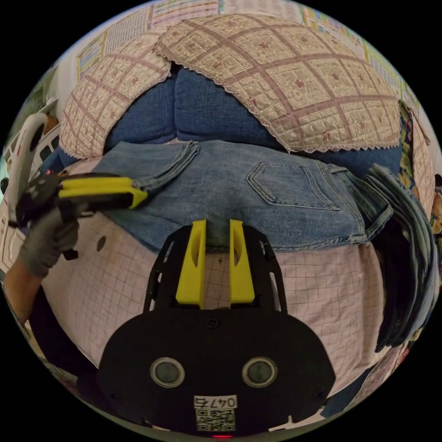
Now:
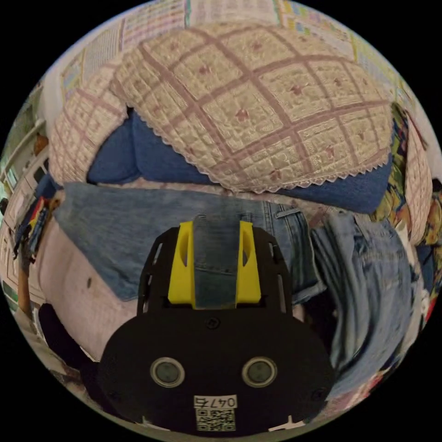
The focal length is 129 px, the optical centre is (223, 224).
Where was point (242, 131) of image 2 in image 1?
[300, 95]
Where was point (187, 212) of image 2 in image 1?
[247, 159]
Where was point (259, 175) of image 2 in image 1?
[314, 134]
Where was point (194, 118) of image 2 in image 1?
[259, 76]
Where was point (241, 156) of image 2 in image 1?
[300, 114]
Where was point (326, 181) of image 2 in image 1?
[361, 148]
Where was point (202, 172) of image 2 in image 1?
[263, 123]
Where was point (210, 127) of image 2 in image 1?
[273, 86]
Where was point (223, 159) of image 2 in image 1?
[285, 114]
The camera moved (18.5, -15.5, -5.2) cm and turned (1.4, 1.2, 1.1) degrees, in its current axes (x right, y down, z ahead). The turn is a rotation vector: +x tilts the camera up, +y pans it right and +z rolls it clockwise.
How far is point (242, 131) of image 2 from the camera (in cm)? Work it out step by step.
In image 1: (300, 95)
Lens distortion: too large to triangulate
Depth ≈ 30.5 cm
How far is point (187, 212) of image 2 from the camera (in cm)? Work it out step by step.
In image 1: (247, 159)
Lens distortion: too large to triangulate
Depth ≈ 42.8 cm
